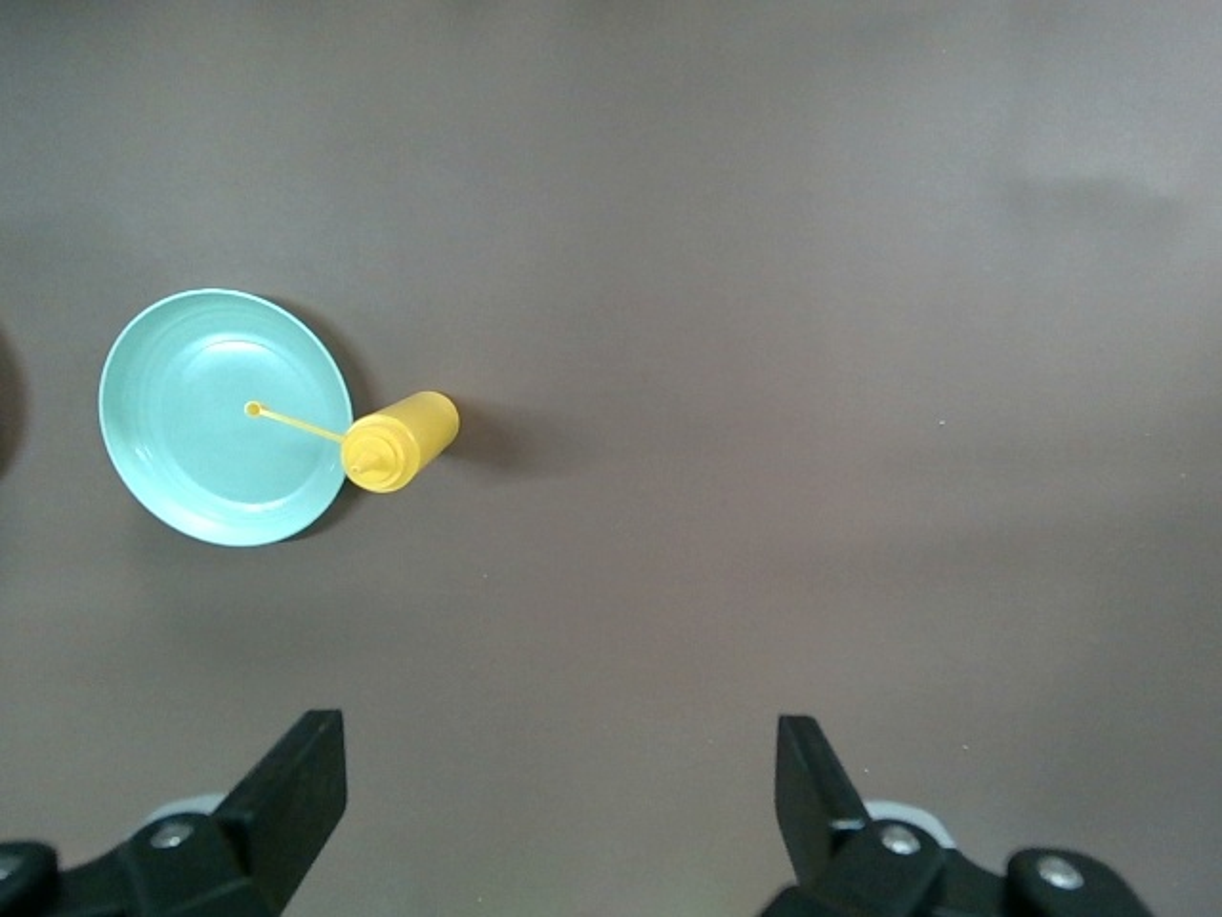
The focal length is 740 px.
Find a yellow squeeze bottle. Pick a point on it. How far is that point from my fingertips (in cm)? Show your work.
Where the fingertips would meet: pixel (566, 730), depth ≈ 16.4 cm
Yellow squeeze bottle: pixel (401, 438), depth ≈ 44.0 cm
Ahead = object depth - fingertip depth = 44.0 - 16.4 = 27.6 cm
Right of the fingertips ≈ -11.6 cm
Down from the fingertips ≈ -7.4 cm
Straight-line distance = √(ahead² + right² + down²) = √(27.6² + (-11.6)² + (-7.4)²) = 30.8 cm
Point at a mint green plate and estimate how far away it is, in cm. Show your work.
Pixel: (226, 476)
Edge pixels: (205, 539), (242, 292)
Span in pixels = √((242 - 205)² + (539 - 292)²) = 250 px
Actual span ≈ 19.7 cm
Distance = focal length · actual span / span in pixels = 740 · 19.7 / 250 = 58.3 cm
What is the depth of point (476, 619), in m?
0.613
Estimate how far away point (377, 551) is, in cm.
60.4
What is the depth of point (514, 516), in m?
0.593
